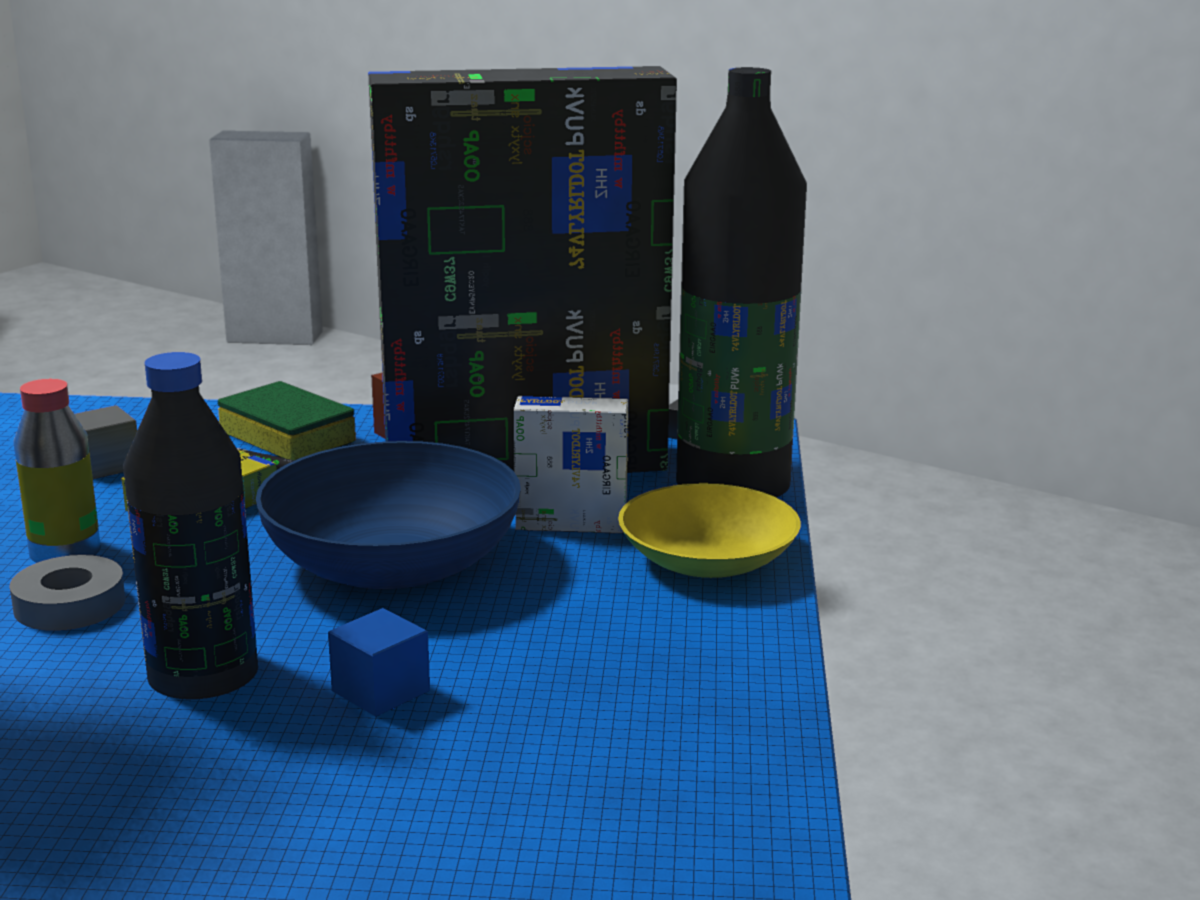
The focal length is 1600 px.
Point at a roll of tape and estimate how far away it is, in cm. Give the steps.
Location: (67, 592)
Endpoints: (11, 600), (123, 584)
Size in pixels = √((123 - 11)² + (600 - 584)²) = 113 px
Physical size ≈ 6.8 cm
Distance = focal length × physical size / size in pixels = 1600 × 6.8 / 113 = 96.3 cm
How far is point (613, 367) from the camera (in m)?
1.21
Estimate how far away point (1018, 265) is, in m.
3.28
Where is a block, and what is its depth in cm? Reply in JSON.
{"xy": [108, 438], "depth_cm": 122.2}
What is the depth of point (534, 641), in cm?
99.3
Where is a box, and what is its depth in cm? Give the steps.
Location: (571, 463)
Endpoints: (569, 531), (571, 398)
Size in pixels = √((571 - 569)² + (531 - 398)²) = 133 px
Physical size ≈ 9.7 cm
Distance = focal length × physical size / size in pixels = 1600 × 9.7 / 133 = 116.7 cm
